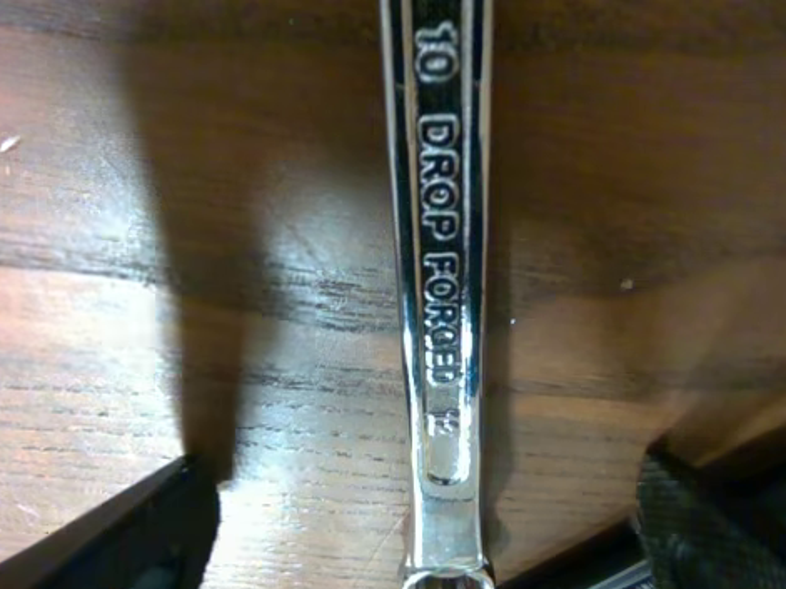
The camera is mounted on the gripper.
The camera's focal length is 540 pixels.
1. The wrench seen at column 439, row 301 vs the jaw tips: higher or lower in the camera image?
higher
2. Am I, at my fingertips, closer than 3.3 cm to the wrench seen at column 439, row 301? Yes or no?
no
